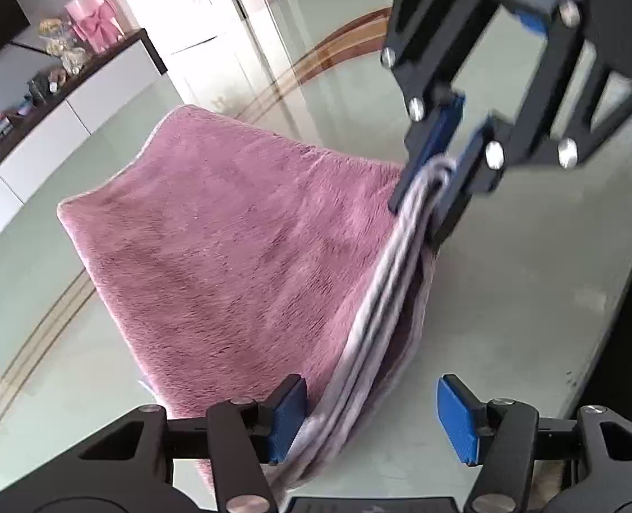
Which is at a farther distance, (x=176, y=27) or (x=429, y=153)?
(x=176, y=27)

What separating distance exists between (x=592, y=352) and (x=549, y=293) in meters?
0.038

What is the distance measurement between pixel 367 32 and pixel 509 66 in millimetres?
205

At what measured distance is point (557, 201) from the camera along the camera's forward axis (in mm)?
219

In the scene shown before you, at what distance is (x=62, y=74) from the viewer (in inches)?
55.69

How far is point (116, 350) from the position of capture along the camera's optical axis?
26.9 cm

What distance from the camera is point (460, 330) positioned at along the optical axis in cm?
19.2

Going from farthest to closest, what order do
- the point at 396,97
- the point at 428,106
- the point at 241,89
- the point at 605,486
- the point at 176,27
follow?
the point at 176,27 > the point at 241,89 > the point at 396,97 > the point at 428,106 > the point at 605,486

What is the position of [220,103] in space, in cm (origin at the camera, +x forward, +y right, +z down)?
(46.0, -11.5, -17.7)

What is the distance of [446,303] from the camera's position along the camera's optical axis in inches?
8.07

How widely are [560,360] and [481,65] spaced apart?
0.286m

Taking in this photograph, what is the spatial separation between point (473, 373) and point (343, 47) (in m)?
0.403

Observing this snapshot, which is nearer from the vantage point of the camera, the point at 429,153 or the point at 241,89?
the point at 429,153

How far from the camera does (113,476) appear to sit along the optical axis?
64mm

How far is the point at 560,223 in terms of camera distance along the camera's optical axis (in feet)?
0.684

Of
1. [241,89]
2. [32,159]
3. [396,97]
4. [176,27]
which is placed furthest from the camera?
[176,27]

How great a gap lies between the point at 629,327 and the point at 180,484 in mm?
236

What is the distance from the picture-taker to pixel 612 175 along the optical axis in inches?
8.48

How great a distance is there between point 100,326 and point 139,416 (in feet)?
0.795

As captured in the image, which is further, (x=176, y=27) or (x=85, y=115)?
(x=176, y=27)

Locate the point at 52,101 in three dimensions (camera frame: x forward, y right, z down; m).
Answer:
(1.283, -1.010, -0.590)

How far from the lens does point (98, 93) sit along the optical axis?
1384 millimetres

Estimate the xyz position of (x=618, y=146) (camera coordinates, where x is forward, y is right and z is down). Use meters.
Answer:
(0.228, 0.204, -0.080)
